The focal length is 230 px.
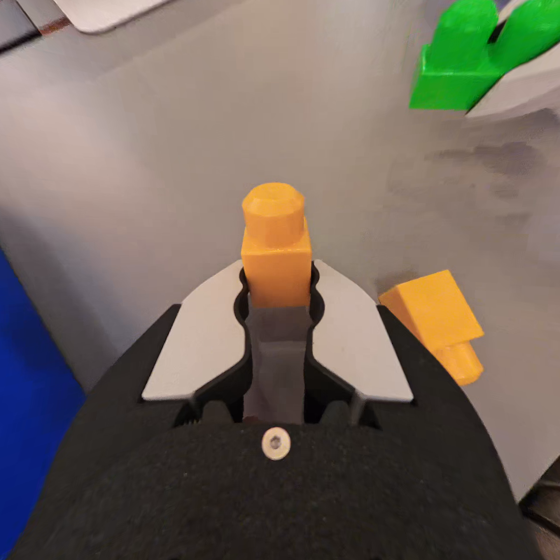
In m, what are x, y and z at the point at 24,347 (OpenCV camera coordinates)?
(-0.147, 0.039, 0.135)

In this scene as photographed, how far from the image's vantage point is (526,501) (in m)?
0.23

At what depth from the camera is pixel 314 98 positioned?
0.722 feet

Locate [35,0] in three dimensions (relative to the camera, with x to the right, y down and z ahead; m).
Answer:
(-0.304, -0.347, 0.292)

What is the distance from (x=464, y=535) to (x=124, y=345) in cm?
18.2

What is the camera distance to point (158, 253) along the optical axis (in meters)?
0.18

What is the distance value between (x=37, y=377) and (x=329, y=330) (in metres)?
0.16

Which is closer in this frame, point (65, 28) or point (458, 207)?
point (458, 207)

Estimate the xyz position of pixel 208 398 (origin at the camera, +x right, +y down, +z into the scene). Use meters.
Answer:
(-0.019, 0.032, 0.064)

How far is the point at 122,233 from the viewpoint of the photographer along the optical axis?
0.611 feet

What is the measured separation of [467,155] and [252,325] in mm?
220

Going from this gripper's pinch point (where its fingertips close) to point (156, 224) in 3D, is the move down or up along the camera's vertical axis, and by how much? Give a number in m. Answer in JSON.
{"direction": "up", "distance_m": 0.035}

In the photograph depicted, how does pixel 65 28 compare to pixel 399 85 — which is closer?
pixel 399 85

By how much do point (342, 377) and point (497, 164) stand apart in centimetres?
23.3

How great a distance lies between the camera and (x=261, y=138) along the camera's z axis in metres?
0.21

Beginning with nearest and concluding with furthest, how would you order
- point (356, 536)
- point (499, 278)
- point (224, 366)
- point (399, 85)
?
point (356, 536) → point (224, 366) → point (499, 278) → point (399, 85)

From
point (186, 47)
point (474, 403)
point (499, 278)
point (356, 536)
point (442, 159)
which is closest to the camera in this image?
point (356, 536)

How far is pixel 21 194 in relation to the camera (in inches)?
7.95

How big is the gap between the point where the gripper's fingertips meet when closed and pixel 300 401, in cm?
8.5

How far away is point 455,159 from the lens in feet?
0.63

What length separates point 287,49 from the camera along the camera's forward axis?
24.3cm

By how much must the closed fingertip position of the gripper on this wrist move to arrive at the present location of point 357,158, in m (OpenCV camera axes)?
(0.066, -0.093, 0.054)

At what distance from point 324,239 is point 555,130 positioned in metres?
0.22

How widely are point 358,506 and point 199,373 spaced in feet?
0.15

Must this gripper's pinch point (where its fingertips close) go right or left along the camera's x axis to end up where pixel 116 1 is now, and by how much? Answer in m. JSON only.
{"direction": "left", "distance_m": 0.191}

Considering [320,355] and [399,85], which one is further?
[399,85]

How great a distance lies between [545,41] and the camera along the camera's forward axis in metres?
0.11
